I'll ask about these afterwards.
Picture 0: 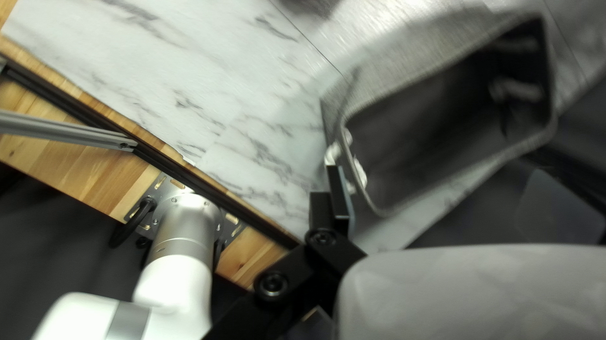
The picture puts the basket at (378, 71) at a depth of 46 centimeters.
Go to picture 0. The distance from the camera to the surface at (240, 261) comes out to 68 centimeters.
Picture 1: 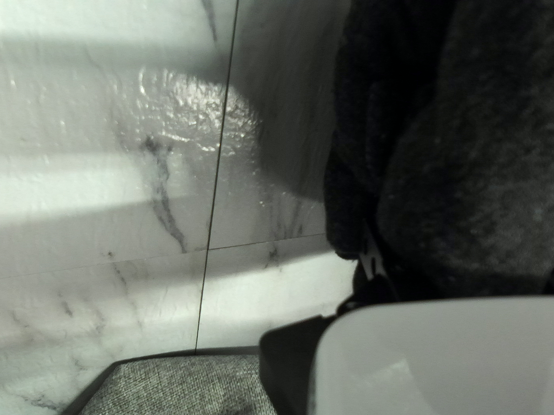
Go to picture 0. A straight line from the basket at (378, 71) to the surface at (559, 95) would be 42 centimeters long.
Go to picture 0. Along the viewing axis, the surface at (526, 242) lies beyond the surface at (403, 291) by 51 centimeters.
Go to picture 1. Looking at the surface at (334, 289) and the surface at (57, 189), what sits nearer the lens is the surface at (57, 189).
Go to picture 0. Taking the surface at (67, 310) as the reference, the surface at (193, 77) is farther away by 17 centimeters.
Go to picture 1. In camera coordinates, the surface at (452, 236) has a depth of 9 centimeters.
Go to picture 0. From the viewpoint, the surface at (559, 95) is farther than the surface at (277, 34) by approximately 13 centimeters.
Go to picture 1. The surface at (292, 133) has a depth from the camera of 19 centimeters.
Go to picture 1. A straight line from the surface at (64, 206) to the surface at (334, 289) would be 19 centimeters long.
